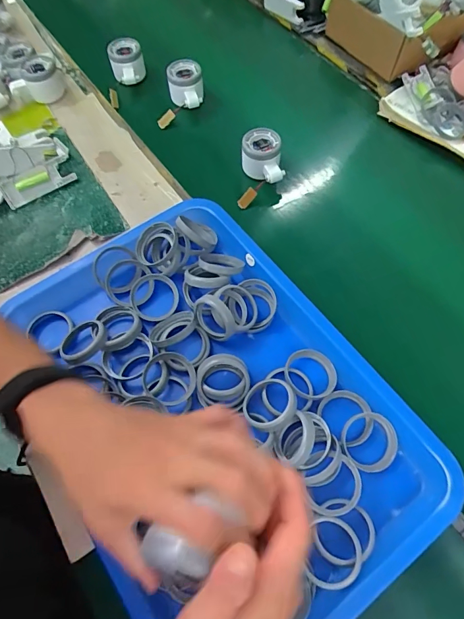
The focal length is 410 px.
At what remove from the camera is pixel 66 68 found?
72.0cm

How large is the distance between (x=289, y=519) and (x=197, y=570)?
0.182ft

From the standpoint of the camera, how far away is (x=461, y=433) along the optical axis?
79.7 cm

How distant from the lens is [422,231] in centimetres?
70.9

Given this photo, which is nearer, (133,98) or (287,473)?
(287,473)

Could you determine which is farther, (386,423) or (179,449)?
(386,423)

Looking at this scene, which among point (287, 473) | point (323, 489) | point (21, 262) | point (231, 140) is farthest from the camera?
point (231, 140)

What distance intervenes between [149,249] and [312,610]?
430 mm

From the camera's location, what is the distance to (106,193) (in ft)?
1.99

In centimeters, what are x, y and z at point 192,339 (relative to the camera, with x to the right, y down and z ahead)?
(-5.0, 3.7, 50.4)

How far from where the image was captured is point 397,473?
16.90 inches

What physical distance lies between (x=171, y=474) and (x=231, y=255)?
352 mm

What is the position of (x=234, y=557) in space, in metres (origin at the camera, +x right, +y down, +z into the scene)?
(0.001, 0.118, 0.194)

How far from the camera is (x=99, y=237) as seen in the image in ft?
1.86

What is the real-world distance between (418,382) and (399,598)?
1.633 ft

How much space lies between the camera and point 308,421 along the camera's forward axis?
419mm

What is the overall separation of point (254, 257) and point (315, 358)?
0.14 m

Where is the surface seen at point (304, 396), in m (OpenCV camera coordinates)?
(0.080, 0.096, 0.448)

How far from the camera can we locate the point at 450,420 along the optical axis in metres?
0.80

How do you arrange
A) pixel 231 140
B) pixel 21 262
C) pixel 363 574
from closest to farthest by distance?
1. pixel 363 574
2. pixel 21 262
3. pixel 231 140

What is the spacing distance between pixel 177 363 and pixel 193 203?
0.22 metres

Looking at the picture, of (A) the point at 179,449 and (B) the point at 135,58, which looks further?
(B) the point at 135,58

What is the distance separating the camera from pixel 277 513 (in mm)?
229
